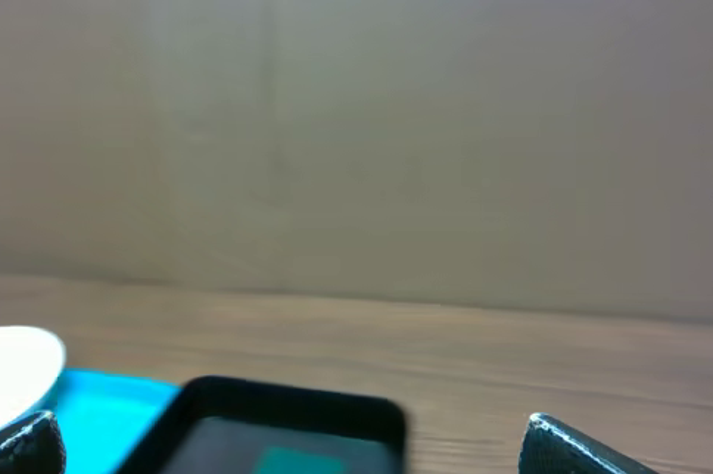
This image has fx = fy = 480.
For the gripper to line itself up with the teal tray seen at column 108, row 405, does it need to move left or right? left
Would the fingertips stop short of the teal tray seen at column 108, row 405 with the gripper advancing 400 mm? No.
